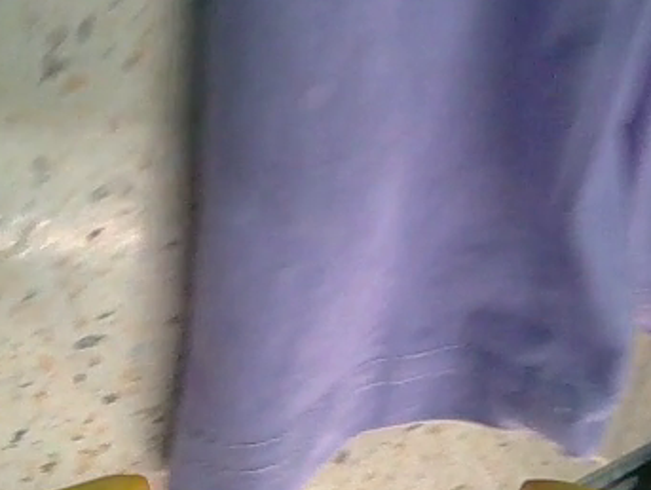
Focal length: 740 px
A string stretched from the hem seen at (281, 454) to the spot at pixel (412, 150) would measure 6.3cm.
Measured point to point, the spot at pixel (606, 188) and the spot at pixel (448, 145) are 3.4cm apart.
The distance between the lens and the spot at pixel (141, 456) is 14.4cm.
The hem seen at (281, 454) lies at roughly 14.0cm from the camera.
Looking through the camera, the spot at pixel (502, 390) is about 17.3cm away.
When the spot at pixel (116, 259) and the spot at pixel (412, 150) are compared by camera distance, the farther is the spot at pixel (412, 150).
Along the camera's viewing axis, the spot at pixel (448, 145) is 15.0cm out.
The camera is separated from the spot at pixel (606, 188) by 15.2cm.
